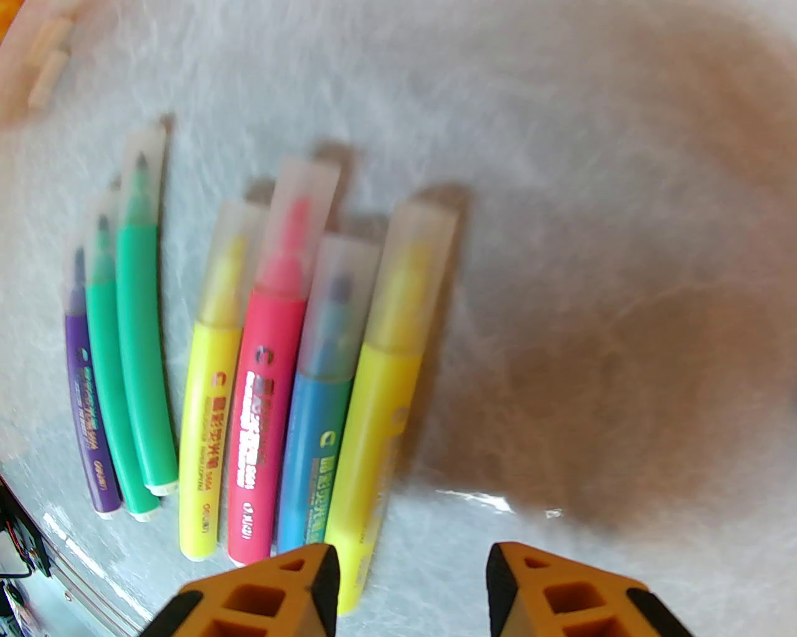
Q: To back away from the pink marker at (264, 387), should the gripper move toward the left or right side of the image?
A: right
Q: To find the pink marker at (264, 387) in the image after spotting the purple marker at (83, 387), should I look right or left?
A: right
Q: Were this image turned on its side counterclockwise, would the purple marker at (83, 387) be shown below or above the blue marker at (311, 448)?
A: below
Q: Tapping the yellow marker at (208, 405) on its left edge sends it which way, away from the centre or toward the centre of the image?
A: toward the centre
